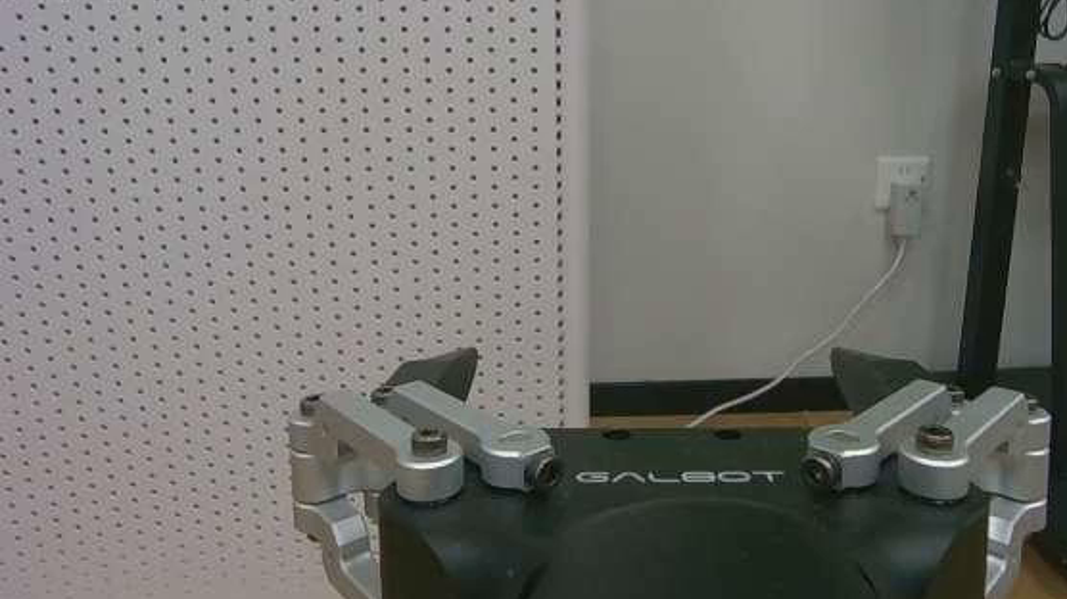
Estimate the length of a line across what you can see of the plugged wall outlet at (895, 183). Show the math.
Physical span ≈ 7.9 cm
Edges: (877, 183), (927, 183)
Span in pixels = 927 − 877 = 50 px
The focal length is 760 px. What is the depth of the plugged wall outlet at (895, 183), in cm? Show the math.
Depth = focal length × physical span / span in pixels = 760 × 7.9 / 50 = 120.1 cm
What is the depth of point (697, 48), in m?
1.132
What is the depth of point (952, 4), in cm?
114.6
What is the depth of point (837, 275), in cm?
122.8
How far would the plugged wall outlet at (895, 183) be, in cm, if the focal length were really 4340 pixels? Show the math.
Depth = focal length × physical span / span in pixels = 4340 × 7.9 / 50 = 685.7 cm
